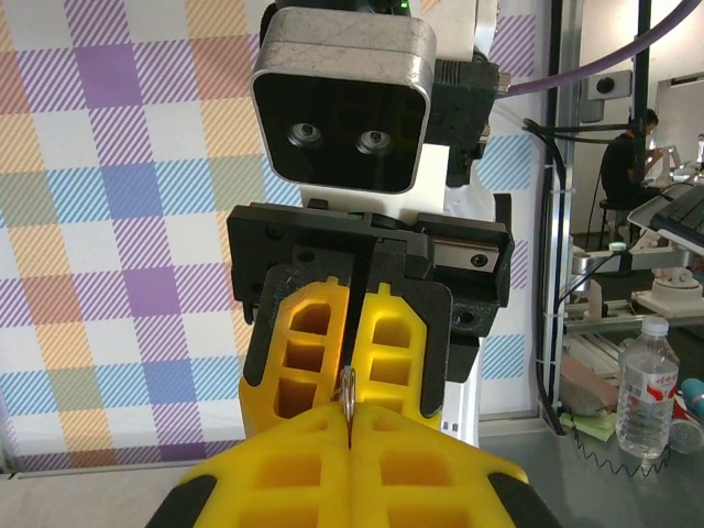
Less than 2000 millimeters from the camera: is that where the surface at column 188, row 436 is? Yes.
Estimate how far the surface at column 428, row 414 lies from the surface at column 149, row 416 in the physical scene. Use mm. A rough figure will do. 847 millimeters.
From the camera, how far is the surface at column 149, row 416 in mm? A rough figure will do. 817 millimeters.
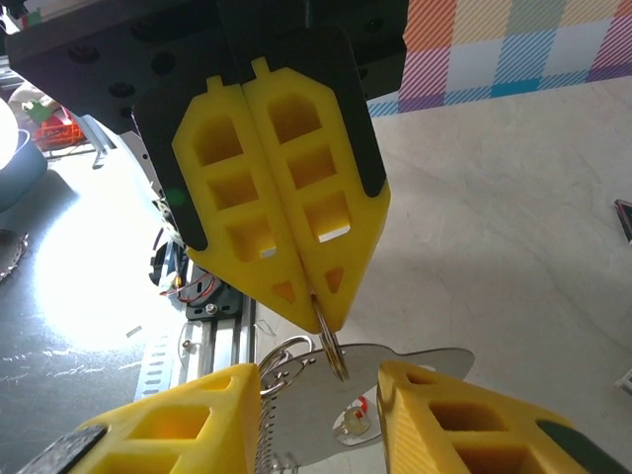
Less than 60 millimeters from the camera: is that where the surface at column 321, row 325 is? No.
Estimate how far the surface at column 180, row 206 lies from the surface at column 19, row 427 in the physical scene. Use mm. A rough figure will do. 498 millimeters.
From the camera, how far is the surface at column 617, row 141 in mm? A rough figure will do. 561 millimeters.
